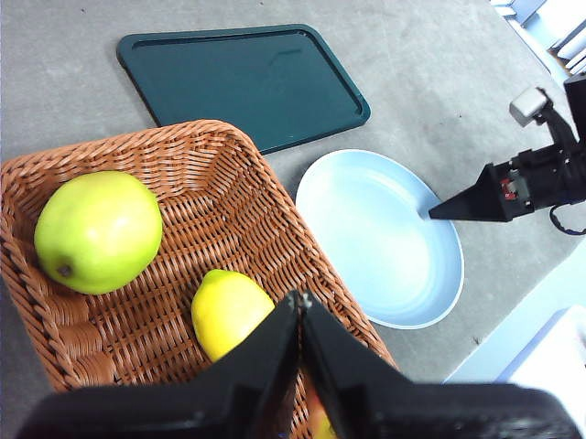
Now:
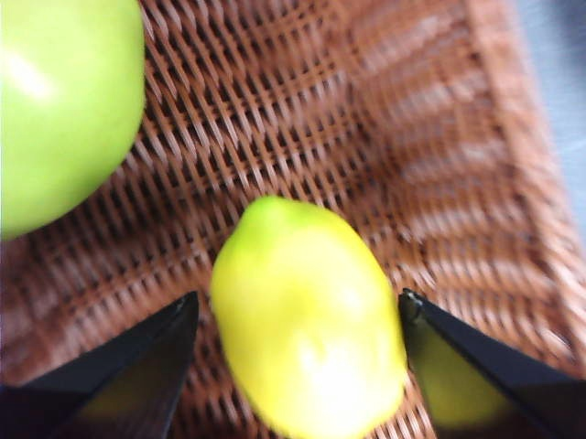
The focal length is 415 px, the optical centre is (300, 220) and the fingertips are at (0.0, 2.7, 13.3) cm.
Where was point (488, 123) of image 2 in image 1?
[293, 237]
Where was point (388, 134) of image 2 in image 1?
[259, 255]
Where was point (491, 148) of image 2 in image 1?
[296, 246]
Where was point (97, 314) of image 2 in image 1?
[125, 352]
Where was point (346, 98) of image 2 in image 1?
[238, 243]
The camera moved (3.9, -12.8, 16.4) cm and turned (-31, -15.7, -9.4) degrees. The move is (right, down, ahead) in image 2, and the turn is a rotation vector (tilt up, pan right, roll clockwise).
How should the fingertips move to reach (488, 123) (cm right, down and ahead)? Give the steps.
In image 1: (293, 237)
Lens distortion: small
With the camera's turn undone = (293, 237) rotated by (31, 15.7, 9.4) degrees = (437, -2)
Shift in y = -2 - 123 = -125 px
Pixels from centre = -2 - 220 = -222 px
Depth = (focal length × move down - pixels from centre × move ahead) / shift = (415 × (-12.8) - (-222) × 16.4) / (-125) = (-5312 - (-3640.8)) / (-125) = -1671.2 / (-125) = 13.4 cm
Right of the camera = (x - centre x) × depth / focal length = (488 - 300) × 13.4 / 415 = 6.1 cm
Down from the camera = (y - centre y) × depth / focal length = (123 - 220) × 13.4 / 415 = -3.1 cm
Offset = (right, down, depth) - fingertips = (6.1, -3.1, 13.4) - (0.0, 2.7, 13.3) = (6.1, -5.8, 0.1) cm
Between the fingers? no
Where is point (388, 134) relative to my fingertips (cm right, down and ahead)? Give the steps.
In image 1: (259, 255)
Lens distortion: small
With the camera's turn undone = (259, 255) rotated by (31, 15.7, 9.4) degrees = (393, 16)
Shift in y = 16 - 134 = -118 px
Pixels from centre = 16 - 220 = -204 px
Depth = (focal length × move down - pixels from centre × move ahead) / shift = (415 × (-12.8) - (-204) × 16.4) / (-118) = (-5312 - (-3345.6)) / (-118) = -1966.4 / (-118) = 16.7 cm
Right of the camera = (x - centre x) × depth / focal length = (388 - 300) × 16.7 / 415 = 3.5 cm
Down from the camera = (y - centre y) × depth / focal length = (134 - 220) × 16.7 / 415 = -3.5 cm
Offset = (right, down, depth) - fingertips = (3.5, -3.5, 16.7) - (0.0, 2.7, 13.3) = (3.5, -6.2, 3.4) cm
Between the fingers? no
